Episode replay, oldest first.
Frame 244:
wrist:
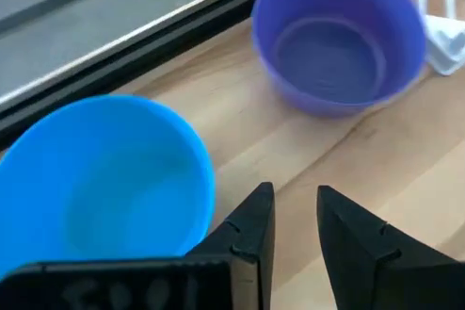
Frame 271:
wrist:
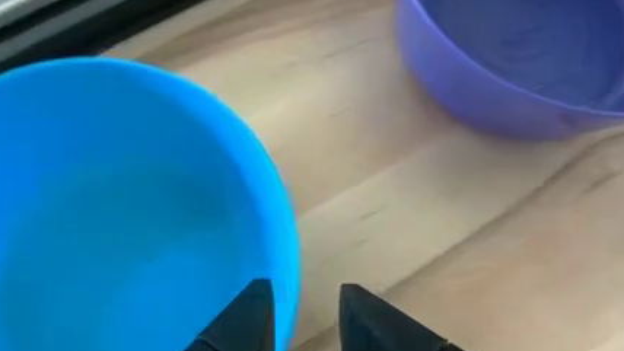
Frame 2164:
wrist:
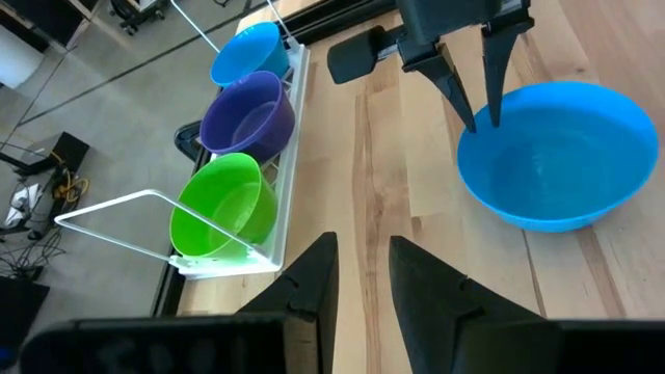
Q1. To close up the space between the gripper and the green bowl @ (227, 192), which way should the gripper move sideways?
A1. Left.

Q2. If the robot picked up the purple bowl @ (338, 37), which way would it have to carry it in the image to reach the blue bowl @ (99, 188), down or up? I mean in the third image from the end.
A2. Down.

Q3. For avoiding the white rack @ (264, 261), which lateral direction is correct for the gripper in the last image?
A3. Right.

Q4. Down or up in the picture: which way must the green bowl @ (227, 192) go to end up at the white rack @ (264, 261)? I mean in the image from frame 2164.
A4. Down.

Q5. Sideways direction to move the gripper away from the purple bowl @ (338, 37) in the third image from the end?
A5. Left.

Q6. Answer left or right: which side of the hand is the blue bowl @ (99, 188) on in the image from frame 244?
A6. Left.

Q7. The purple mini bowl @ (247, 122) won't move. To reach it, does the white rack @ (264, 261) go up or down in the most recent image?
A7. Up.

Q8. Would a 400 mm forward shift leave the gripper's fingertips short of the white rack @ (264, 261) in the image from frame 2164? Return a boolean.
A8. False

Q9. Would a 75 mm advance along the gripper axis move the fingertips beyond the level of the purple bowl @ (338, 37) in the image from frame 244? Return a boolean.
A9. False

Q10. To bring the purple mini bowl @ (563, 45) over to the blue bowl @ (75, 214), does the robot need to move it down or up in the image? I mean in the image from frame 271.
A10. Down.

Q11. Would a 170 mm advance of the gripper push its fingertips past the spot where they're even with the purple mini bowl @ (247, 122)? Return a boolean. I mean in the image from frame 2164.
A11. False

